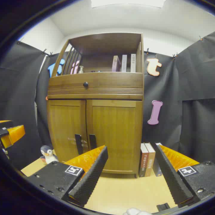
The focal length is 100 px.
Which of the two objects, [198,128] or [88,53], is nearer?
[198,128]

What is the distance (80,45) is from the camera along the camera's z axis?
0.673m

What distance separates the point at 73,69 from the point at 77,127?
22.87 inches

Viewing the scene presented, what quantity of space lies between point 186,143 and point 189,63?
1.023m

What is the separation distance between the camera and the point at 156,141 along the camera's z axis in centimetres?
93.1

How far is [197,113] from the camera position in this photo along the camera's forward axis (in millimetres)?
569

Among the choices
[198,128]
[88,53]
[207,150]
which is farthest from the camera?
[88,53]

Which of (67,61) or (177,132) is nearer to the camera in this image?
(67,61)

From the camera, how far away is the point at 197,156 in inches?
18.00

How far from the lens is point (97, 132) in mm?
465

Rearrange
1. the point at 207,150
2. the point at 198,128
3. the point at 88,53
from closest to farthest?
the point at 207,150 → the point at 198,128 → the point at 88,53

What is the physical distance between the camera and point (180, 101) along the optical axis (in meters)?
0.905

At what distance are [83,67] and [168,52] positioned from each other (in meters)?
1.161

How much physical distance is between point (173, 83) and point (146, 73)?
1.210ft

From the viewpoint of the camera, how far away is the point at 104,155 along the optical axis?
134 millimetres

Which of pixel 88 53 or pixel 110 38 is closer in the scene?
pixel 110 38

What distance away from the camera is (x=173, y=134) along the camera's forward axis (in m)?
0.905

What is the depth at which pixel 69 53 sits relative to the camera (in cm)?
63.6

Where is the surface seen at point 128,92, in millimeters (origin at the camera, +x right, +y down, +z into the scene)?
(98, -77, 435)

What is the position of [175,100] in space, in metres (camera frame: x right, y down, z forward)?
(0.786, -0.102, 0.918)

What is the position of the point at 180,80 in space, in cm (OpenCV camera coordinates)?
(85.2, -38.5, 85.7)

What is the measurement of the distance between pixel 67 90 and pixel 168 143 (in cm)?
120.2

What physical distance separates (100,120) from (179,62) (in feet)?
4.065
